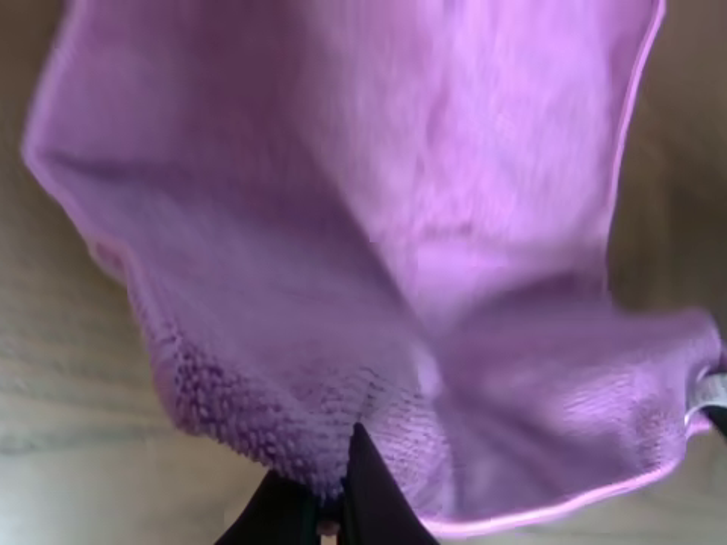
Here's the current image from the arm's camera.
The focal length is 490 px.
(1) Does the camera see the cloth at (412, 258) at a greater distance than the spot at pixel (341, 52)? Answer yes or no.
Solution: yes
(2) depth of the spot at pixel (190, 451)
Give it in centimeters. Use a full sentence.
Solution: In camera coordinates, the spot at pixel (190, 451) has a depth of 18.1 cm.
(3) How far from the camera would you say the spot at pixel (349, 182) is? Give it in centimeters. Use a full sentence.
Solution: The spot at pixel (349, 182) is at a depth of 20.5 cm.
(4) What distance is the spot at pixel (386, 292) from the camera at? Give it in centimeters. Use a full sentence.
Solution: The spot at pixel (386, 292) lies at roughly 21.6 cm from the camera.
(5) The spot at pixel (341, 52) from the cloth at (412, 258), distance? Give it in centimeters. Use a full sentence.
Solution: As the crow flies, the spot at pixel (341, 52) to the cloth at (412, 258) is 9.2 cm.
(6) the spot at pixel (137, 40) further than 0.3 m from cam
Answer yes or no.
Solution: no
